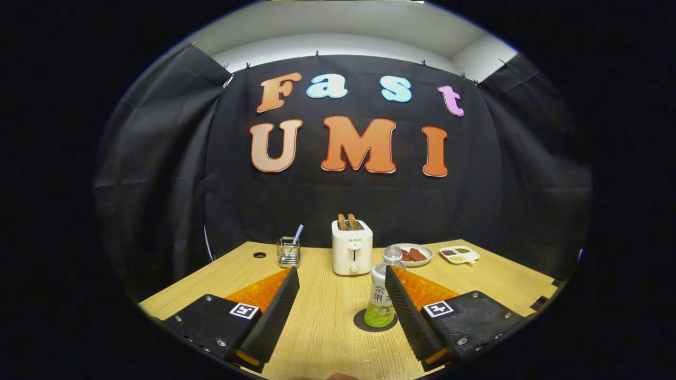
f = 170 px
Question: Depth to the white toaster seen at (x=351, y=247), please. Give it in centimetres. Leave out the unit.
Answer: 45.7

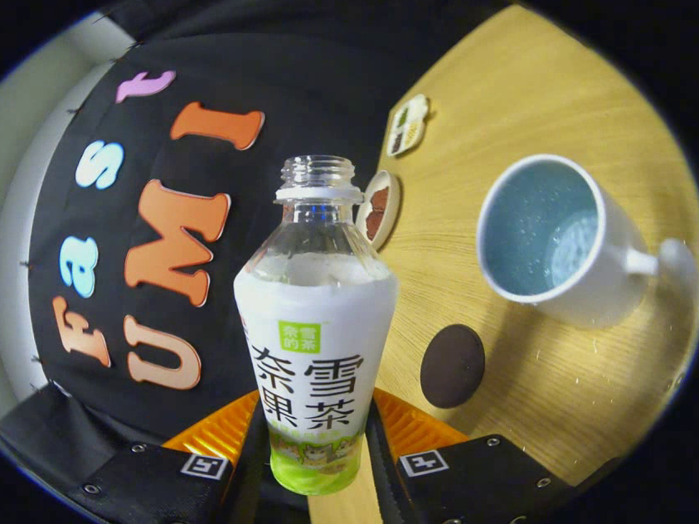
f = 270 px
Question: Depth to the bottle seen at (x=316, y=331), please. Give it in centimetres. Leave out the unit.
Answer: 7.7

